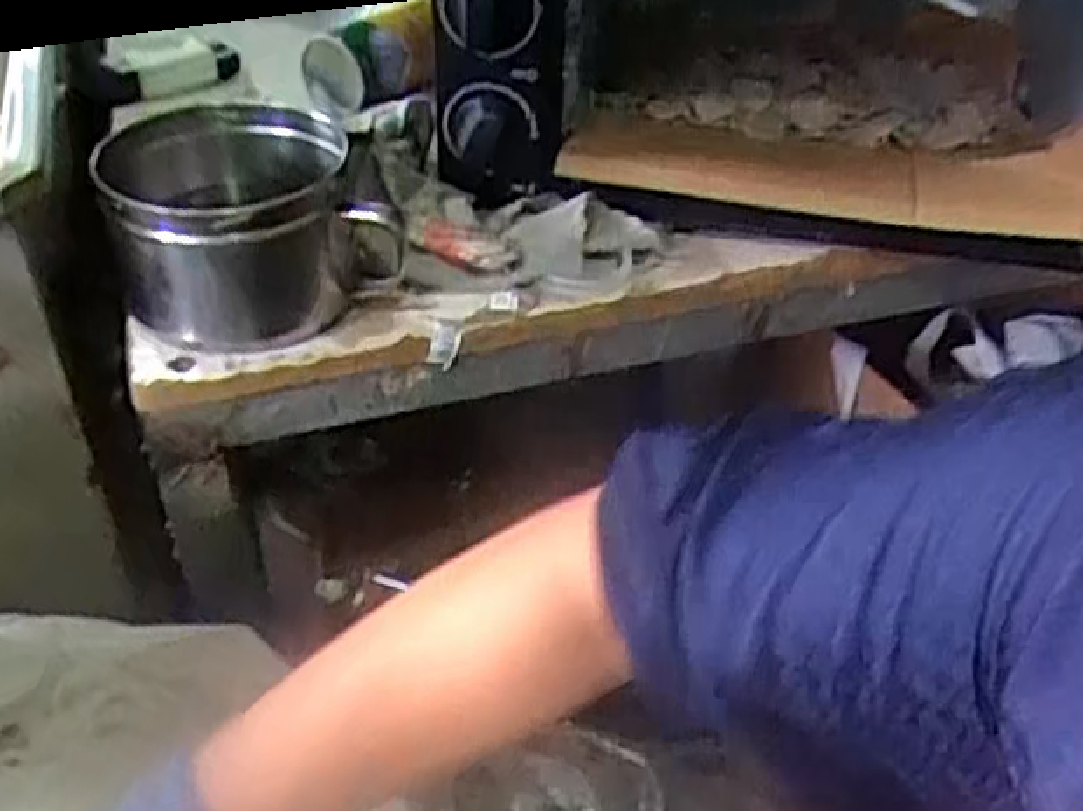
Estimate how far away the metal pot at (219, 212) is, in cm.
59.3
